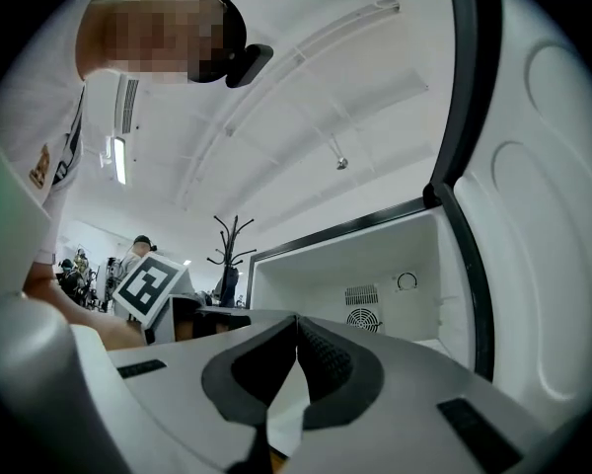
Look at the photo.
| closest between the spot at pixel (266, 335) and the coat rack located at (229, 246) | the spot at pixel (266, 335) |
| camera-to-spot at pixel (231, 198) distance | 4.07 metres |
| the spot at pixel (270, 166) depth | 3.28 metres |
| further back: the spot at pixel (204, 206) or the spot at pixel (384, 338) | the spot at pixel (204, 206) |
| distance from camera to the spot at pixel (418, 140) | 2.39 metres |
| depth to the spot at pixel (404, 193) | 3.37 metres |
